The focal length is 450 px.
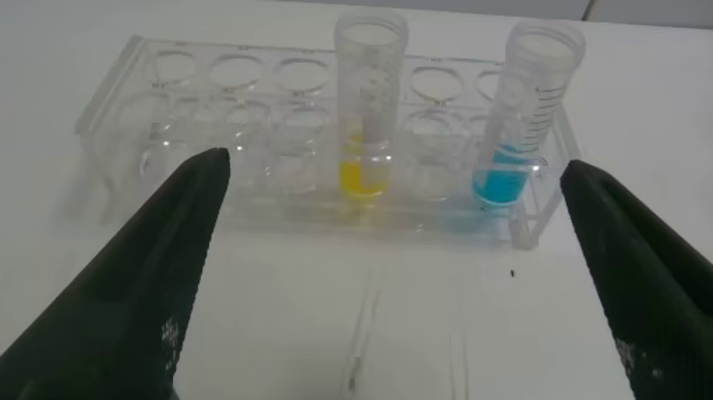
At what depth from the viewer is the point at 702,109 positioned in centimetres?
35.0

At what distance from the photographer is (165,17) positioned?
405 mm

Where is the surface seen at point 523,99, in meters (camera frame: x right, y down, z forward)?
(0.073, -0.044, 0.195)

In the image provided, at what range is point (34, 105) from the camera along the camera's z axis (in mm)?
339

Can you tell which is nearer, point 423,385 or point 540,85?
point 540,85

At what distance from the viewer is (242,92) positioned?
0.835ft

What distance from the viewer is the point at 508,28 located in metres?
0.411

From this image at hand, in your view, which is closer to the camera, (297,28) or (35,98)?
(35,98)

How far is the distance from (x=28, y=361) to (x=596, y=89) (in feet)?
1.304

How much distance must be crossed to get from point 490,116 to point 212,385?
0.187 metres

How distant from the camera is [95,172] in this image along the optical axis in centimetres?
30.0

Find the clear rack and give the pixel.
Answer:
(194, 128)

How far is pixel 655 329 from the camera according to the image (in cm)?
8.2

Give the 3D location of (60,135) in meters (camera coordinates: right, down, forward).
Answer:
(-0.211, -0.046, 0.320)

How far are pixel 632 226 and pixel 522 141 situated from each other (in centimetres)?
12.6

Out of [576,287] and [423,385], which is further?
[576,287]

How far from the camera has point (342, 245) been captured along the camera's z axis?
0.266 meters

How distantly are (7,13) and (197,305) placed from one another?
1.221 feet
